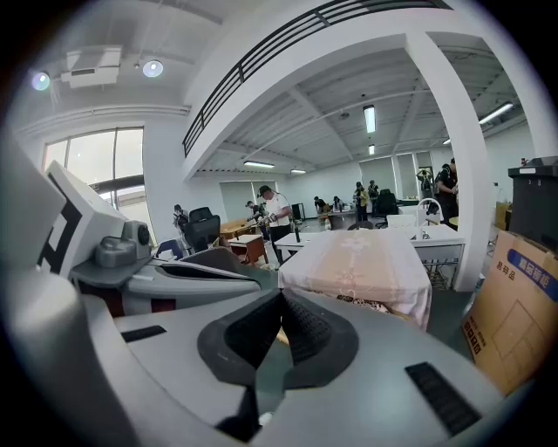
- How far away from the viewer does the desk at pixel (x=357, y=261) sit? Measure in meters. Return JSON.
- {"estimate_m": 0.52}
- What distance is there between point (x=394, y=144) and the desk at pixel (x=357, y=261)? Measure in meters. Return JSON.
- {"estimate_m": 5.50}
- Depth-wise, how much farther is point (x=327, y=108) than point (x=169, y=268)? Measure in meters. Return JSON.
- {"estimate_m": 1.82}
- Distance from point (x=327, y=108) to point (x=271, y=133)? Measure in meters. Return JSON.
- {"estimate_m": 1.26}
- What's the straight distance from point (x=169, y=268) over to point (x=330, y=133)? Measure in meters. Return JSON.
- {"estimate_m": 3.69}
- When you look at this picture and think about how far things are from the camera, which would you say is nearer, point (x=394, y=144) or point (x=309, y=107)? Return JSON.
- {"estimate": "point (x=309, y=107)"}
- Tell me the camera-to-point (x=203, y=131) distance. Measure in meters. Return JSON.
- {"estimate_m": 2.12}
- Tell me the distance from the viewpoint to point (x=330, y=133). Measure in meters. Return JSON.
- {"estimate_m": 2.72}
